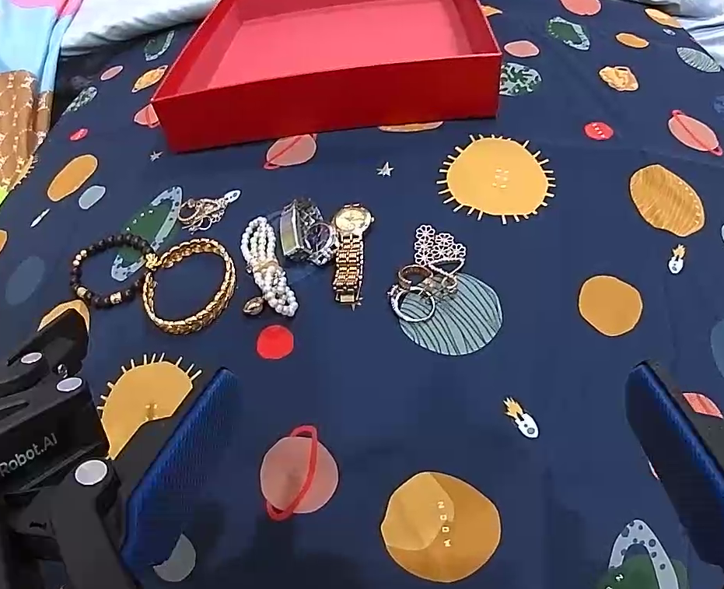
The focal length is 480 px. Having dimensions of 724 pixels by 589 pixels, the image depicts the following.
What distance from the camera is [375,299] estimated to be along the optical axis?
0.792 ft

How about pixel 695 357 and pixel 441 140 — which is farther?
pixel 441 140

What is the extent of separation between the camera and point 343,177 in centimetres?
29.3

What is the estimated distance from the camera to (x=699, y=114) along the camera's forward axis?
0.288m

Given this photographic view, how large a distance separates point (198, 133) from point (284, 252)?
0.441ft

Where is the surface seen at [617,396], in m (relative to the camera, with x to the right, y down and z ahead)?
(0.112, 0.049, 0.192)

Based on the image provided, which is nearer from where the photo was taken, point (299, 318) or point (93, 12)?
point (299, 318)

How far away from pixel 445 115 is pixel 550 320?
161 mm

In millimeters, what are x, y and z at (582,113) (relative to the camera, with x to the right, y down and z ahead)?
(156, -128, 300)

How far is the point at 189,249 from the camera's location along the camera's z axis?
27.7 cm

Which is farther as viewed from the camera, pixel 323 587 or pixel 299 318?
pixel 299 318

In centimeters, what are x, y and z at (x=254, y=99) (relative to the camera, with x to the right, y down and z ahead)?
(-7.4, -12.6, 29.4)

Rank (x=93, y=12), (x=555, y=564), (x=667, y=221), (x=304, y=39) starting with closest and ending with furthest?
(x=555, y=564), (x=667, y=221), (x=304, y=39), (x=93, y=12)

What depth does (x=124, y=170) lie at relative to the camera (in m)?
0.336

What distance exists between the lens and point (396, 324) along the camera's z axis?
0.761ft

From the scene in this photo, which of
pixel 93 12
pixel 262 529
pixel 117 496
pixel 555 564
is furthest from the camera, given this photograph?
pixel 93 12

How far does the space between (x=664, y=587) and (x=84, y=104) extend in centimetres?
59.3

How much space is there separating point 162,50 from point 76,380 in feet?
1.594

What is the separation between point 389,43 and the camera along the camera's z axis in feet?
1.258

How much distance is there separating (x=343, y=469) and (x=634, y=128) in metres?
0.289

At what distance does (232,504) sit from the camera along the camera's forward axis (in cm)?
19.3

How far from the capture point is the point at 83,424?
0.105 m

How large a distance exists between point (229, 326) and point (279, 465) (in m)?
0.079
